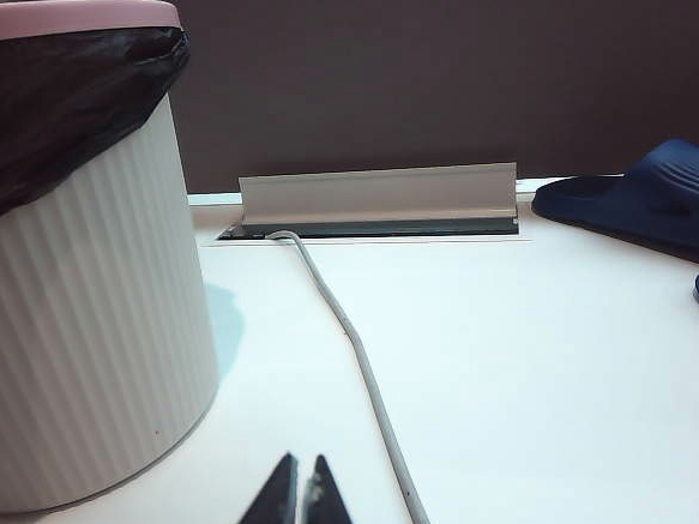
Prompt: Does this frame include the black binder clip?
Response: no

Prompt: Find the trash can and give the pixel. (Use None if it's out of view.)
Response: (82, 329)

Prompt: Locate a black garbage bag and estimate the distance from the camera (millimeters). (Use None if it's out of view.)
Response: (44, 102), 241 millimeters

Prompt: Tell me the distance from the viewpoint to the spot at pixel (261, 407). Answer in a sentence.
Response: That's 384 millimeters.

